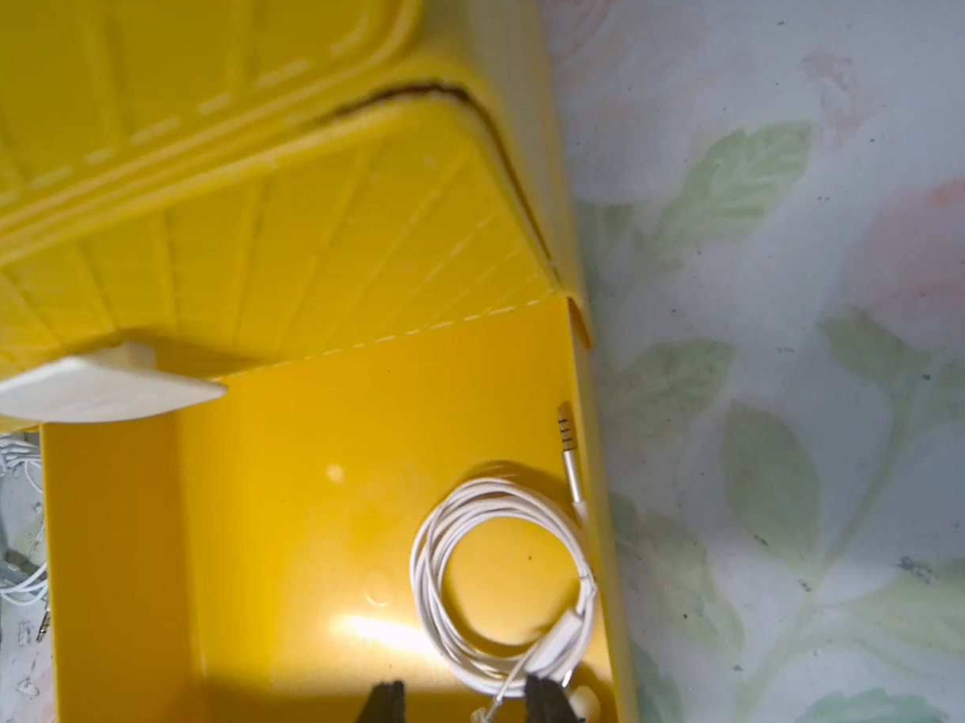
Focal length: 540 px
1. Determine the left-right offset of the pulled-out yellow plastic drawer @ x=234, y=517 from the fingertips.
left: 9.4 cm
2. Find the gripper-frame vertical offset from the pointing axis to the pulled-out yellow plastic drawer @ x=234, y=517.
down: 5.7 cm
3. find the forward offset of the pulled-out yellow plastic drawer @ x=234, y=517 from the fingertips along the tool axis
about 12.1 cm
